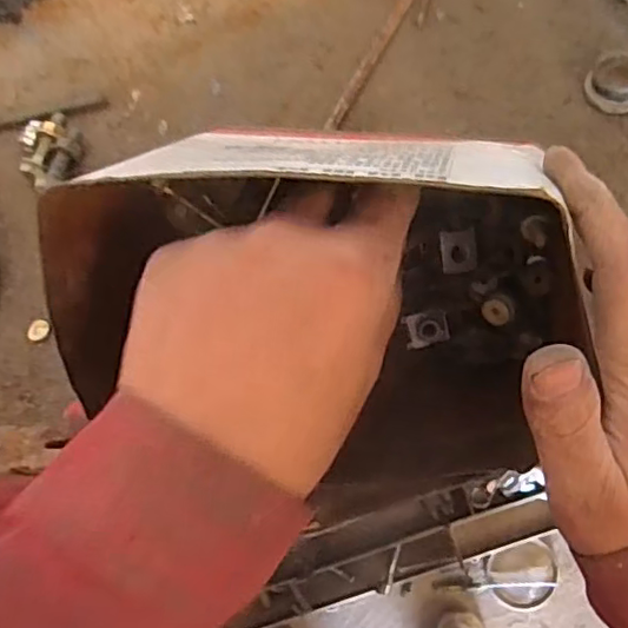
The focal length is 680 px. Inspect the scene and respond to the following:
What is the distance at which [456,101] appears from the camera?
39.8cm

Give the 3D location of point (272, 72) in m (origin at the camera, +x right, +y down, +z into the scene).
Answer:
(-0.019, -0.143, 0.428)

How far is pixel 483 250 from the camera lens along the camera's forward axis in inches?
11.61

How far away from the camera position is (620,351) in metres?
0.208

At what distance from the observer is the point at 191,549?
189 millimetres

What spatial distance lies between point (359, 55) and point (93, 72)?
16.1 cm

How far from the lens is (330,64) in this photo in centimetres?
42.5

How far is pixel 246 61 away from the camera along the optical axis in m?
0.434

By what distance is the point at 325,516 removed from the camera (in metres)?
0.307

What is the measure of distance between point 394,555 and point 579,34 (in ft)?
3.288

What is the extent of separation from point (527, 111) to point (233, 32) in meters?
0.188

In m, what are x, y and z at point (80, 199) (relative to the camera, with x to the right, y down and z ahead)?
(-0.073, -0.036, 0.247)

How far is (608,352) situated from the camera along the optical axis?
0.211 metres

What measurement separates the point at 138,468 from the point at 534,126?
0.969 ft

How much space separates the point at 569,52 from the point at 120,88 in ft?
0.883

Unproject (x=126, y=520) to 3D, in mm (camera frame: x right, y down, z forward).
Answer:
(-47, 55, 188)

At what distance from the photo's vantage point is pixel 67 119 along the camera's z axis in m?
0.433

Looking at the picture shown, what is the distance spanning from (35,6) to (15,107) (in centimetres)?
7.7
